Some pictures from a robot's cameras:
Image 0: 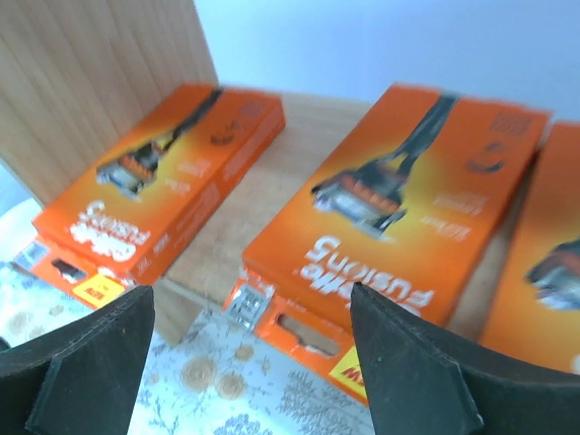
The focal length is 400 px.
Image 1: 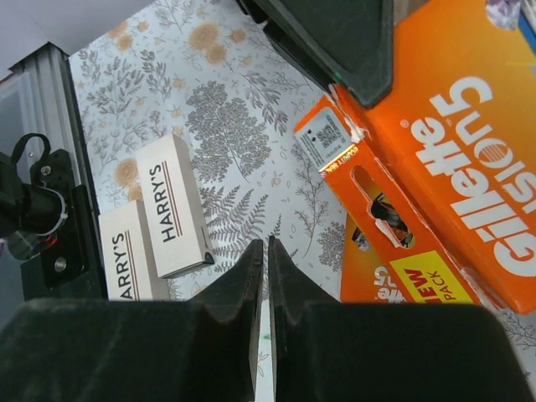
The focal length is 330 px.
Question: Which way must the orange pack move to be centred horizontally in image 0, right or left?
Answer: left

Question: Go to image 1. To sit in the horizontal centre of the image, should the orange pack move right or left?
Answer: left

